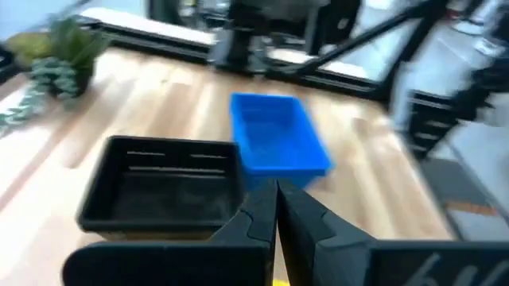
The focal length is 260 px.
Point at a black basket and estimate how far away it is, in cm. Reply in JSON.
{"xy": [167, 194], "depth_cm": 32.6}
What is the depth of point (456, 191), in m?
1.72
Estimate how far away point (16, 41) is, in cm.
36.2
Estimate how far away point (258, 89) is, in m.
0.56
